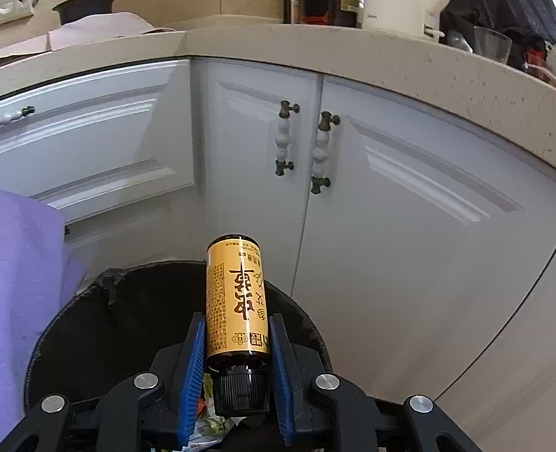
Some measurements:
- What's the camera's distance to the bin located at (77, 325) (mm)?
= 258
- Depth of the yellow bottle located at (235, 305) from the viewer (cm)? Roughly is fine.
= 11
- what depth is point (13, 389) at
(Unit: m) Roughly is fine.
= 0.12
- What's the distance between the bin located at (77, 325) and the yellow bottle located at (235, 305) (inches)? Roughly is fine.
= 10
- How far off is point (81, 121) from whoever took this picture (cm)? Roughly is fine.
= 50
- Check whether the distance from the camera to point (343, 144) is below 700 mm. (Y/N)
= Y.
